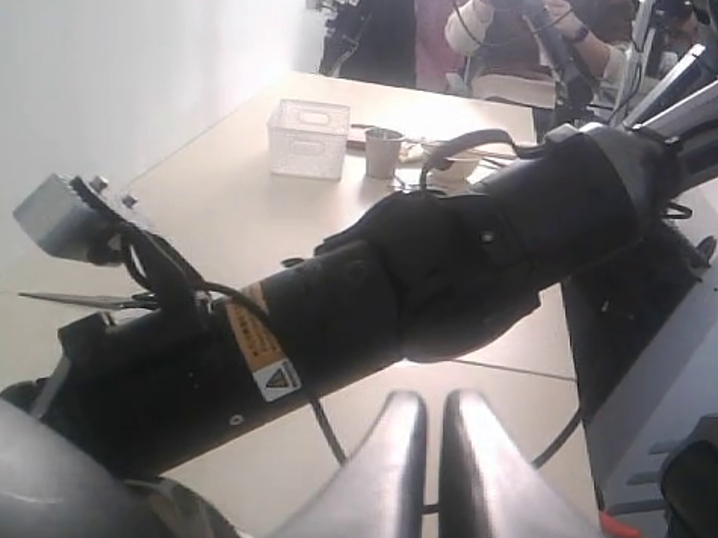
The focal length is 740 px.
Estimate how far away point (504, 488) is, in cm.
8.4
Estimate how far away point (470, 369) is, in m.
0.796
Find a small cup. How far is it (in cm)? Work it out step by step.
Position in the image: (383, 153)
Edges: (378, 179), (385, 128)
Size in the image = sqrt((385 - 378)**2 + (179 - 128)**2) = 51 px
True size ~ 8.9 cm
Distance from the camera = focal length * true size / size in the image = 740 * 8.9 / 51 = 129.1 cm
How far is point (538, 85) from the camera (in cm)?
212.4
